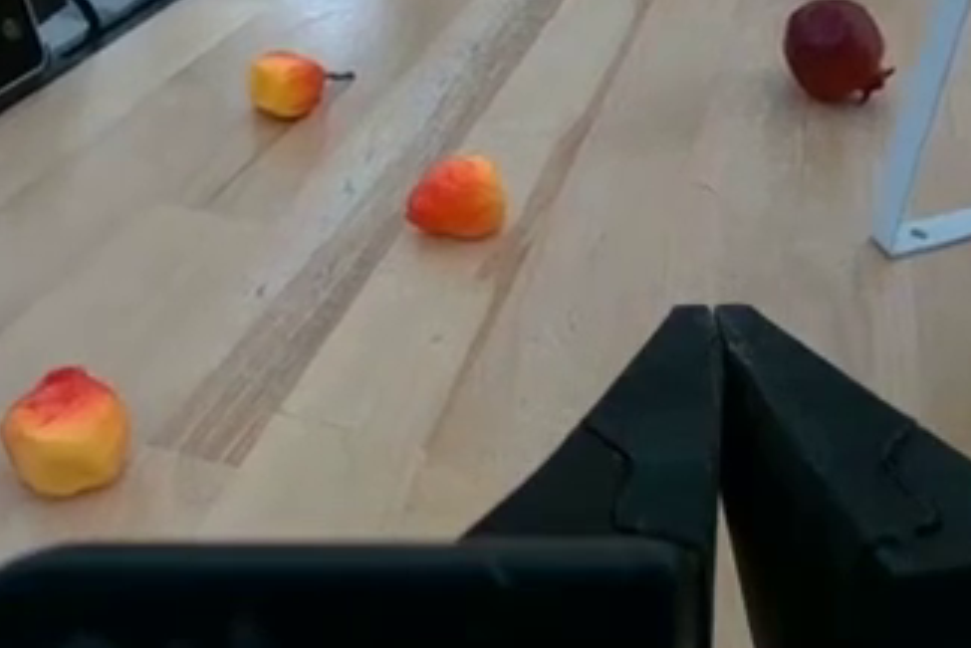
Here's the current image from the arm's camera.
Input: How much is the width of the brown fruit at column 832, row 37? Reply in plain English.
Output: Best guess: 44 mm.
Input: Quick one: is the small orange ball fruit at column 461, row 204 under 20 mm wide? (yes/no)
Output: no
Input: Which one's nearer, the brown fruit at column 832, row 37 or the small orange ball fruit at column 461, row 204? Reply in plain English.
Output: Closer: the small orange ball fruit
